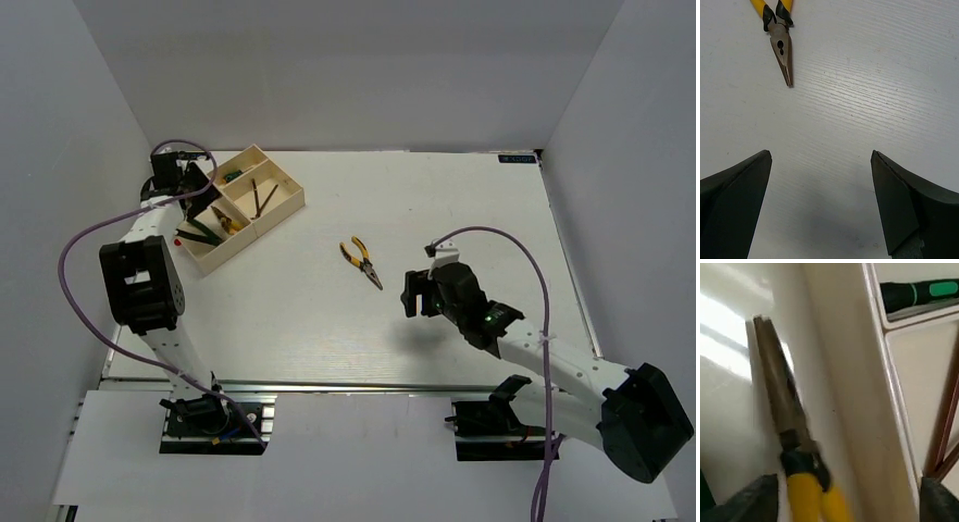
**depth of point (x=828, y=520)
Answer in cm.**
23.8

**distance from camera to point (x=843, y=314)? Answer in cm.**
20.7

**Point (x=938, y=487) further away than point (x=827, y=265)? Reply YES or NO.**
NO

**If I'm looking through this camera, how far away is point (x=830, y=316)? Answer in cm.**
22.2

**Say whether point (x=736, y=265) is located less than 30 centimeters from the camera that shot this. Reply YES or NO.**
YES

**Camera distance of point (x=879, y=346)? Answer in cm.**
18.1

